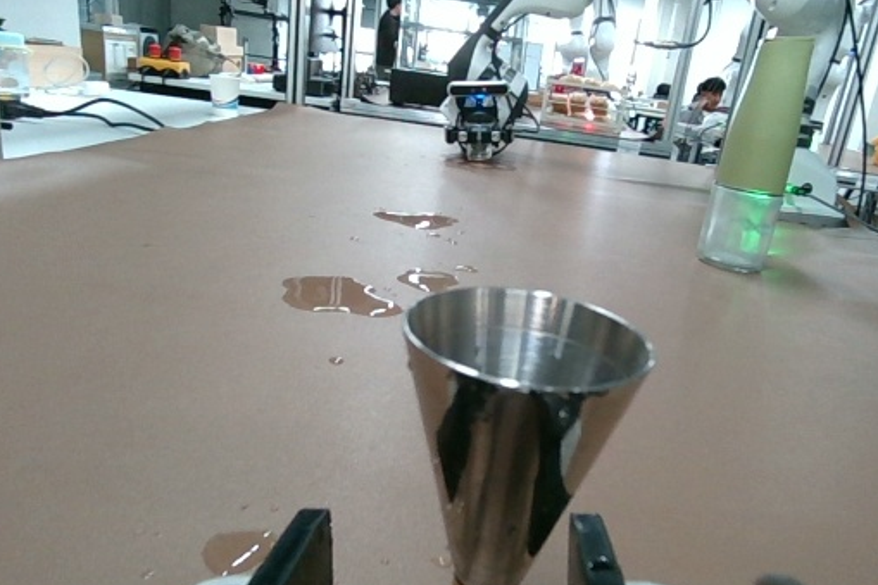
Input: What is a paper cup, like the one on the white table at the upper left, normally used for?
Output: Holding drinks
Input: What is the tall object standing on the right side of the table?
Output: It is a bottle-shaped item with a light green upper part and a clear base.
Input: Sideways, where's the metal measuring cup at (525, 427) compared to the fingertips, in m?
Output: From here, 0.016 metres right.
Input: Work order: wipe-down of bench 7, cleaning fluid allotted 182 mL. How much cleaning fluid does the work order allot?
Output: 182 mL
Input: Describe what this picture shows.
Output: A gripper is positioned around a cone-shaped metal cup on a brown tabletop with spilled liquid, with a green and clear bottle and robot arms further back in a workshop or lab.
